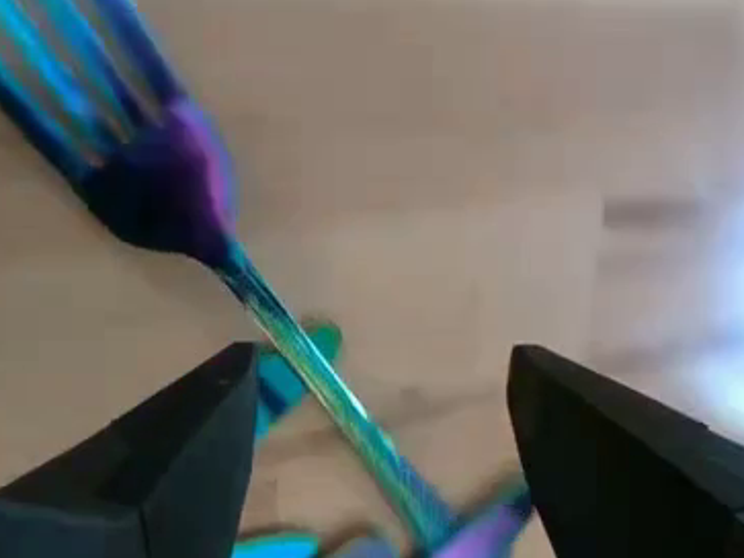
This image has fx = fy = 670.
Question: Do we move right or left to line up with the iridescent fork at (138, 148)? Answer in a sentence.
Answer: To line up with the iridescent fork at (138, 148), the gripper must shift left.

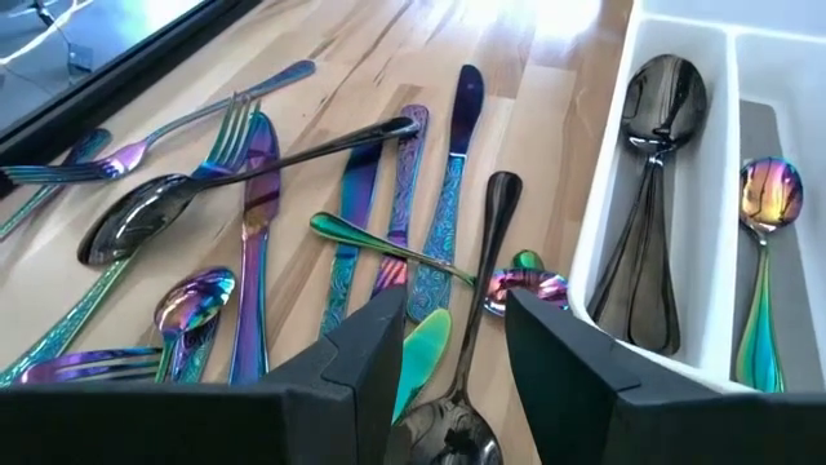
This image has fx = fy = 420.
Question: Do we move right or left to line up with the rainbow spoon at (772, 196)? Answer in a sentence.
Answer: To line up with the rainbow spoon at (772, 196), the gripper must shift right.

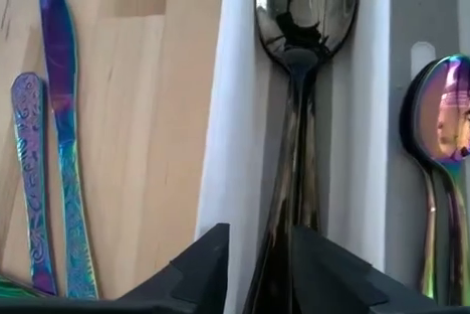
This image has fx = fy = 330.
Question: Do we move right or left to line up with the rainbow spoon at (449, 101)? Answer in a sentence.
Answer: To line up with the rainbow spoon at (449, 101), the gripper must shift right.

